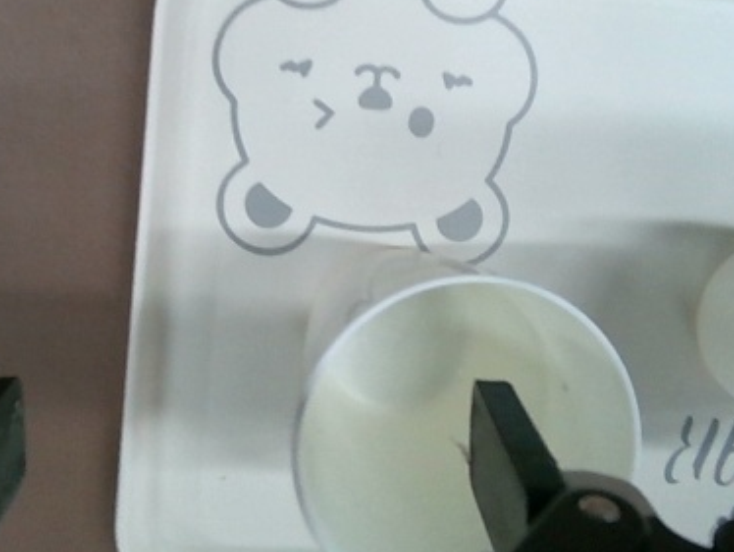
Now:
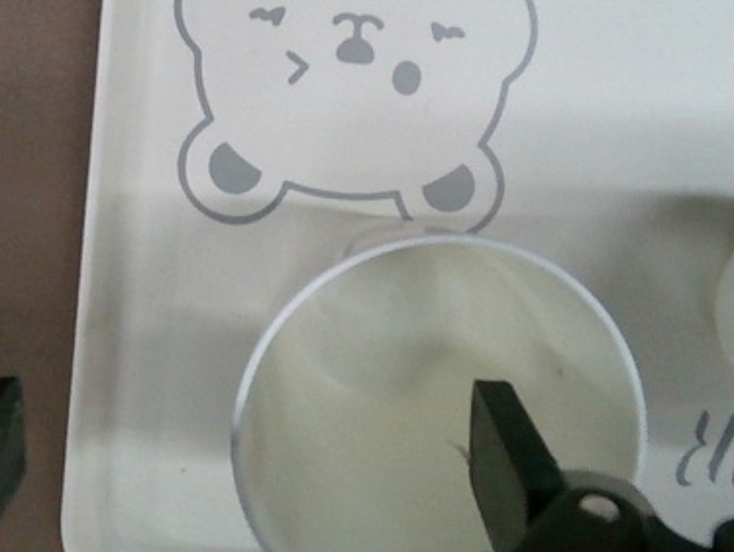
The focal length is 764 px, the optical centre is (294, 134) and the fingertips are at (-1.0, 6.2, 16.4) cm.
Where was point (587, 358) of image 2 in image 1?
[588, 374]
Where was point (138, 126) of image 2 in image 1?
[181, 168]
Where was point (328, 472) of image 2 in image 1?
[363, 478]
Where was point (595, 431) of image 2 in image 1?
[597, 439]
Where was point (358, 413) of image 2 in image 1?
[381, 423]
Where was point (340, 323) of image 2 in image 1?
[365, 345]
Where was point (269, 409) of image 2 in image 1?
[309, 423]
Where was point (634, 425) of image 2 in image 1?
[631, 433]
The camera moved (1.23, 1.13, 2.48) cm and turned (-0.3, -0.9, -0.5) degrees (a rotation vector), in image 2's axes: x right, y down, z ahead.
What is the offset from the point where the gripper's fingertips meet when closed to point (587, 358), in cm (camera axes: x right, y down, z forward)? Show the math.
In image 1: (588, 374)
Lens distortion: small
Without the rotation = (588, 374) rotated by (0.3, 0.9, 0.5) degrees = (599, 374)
Shift in y = 374 − 358 = 16 px
Pixels from centre = 374 − 134 = 240 px
Depth = (focal length × move down − pixels from centre × move ahead) / shift = (764 × 1.13 − 240 × 2.48) / 16 = (863.32 − 595.2) / 16 = 268.12 / 16 = 16.8 cm
Right of the camera = (x − centre x) × depth / focal length = (587 − 294) × 16.8 / 764 = 6.4 cm
Down from the camera = (y − centre y) × depth / focal length = (358 − 134) × 16.8 / 764 = 4.9 cm
From the fingertips = (right, down, depth) − fingertips = (6.4, 4.9, 16.8) − (-1.0, 6.2, 16.4) = (7.4, -1.3, 0.4) cm
If I closed now, would that point be between the fingertips? no
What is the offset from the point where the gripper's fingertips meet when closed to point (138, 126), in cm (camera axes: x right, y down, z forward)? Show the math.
In image 1: (181, 168)
Lens distortion: small
Without the rotation = (181, 168) rotated by (0.3, 0.9, 0.5) degrees = (193, 163)
Shift in x = 193 − 138 = 55 px
Pixels from centre = 193 − 294 = -101 px
Depth = (focal length × move right − pixels from centre × move ahead) / shift = (764 × 1.23 − (-101) × 2.48) / 55 = (939.72 − (-250.48)) / 55 = 1190.2 / 55 = 21.6 cm
Right of the camera = (x − centre x) × depth / focal length = (138 − 294) × 21.6 / 764 = -4.4 cm
Down from the camera = (y − centre y) × depth / focal length = (126 − 134) × 21.6 / 764 = -0.2 cm
From the fingertips = (right, down, depth) − fingertips = (-4.4, -0.2, 21.6) − (-1.0, 6.2, 16.4) = (-3.4, -6.4, 5.2) cm
If I closed now, would that point be between the fingertips? no
